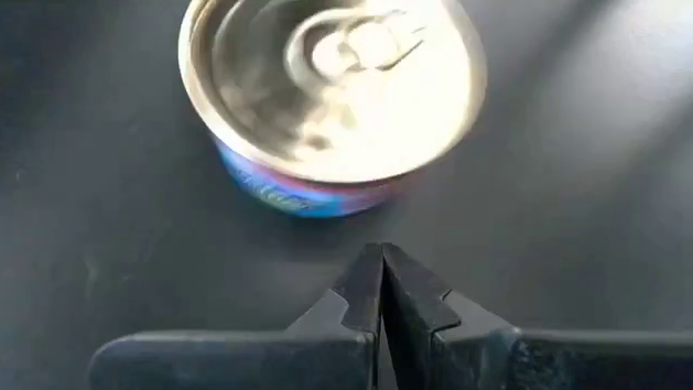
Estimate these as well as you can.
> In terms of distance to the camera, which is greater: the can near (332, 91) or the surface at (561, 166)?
the surface at (561, 166)
